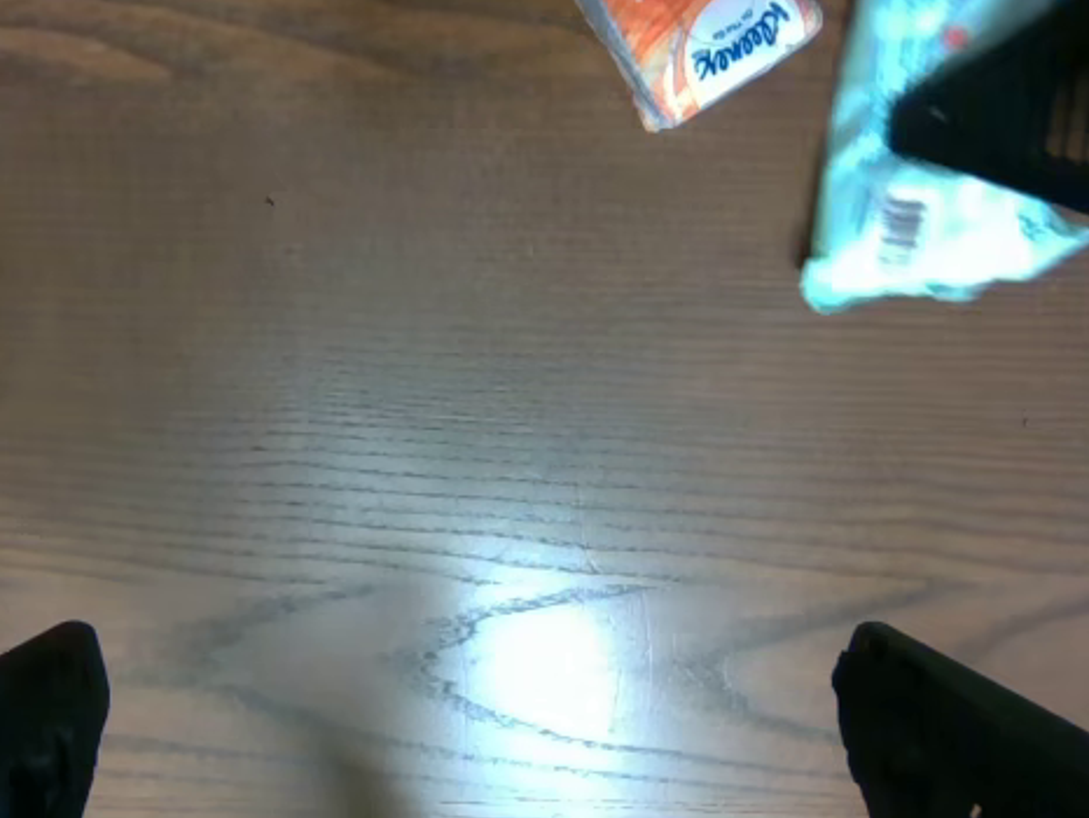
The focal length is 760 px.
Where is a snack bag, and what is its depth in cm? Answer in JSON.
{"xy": [695, 33], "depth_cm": 20.8}
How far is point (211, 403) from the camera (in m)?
0.273
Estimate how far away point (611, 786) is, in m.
0.311
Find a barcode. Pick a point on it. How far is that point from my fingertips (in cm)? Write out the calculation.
Where the fingertips would meet: at (456, 670), depth ≈ 9.5 cm
Barcode: at (903, 211), depth ≈ 23.5 cm
Ahead = object depth - fingertip depth = 23.5 - 9.5 = 14.0 cm
Right of the fingertips ≈ 13.8 cm
Down from the fingertips ≈ -9.3 cm
Distance = √(ahead² + right² + down²) = √(14.0² + 13.8² + (-9.3)²) = 21.7 cm
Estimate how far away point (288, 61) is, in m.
0.245
